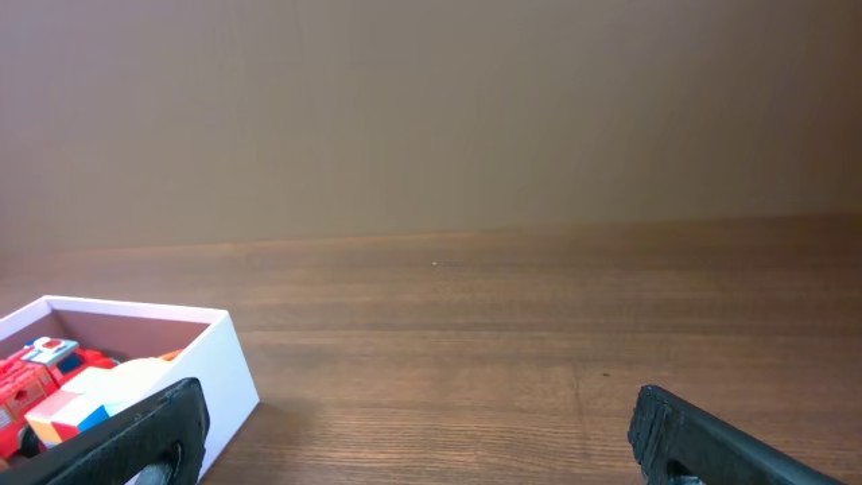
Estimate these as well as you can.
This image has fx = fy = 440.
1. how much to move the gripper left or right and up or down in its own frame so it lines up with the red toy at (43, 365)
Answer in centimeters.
Shift 28.4 cm left and 14.6 cm down.
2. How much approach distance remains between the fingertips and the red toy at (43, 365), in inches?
About 7.0 in.
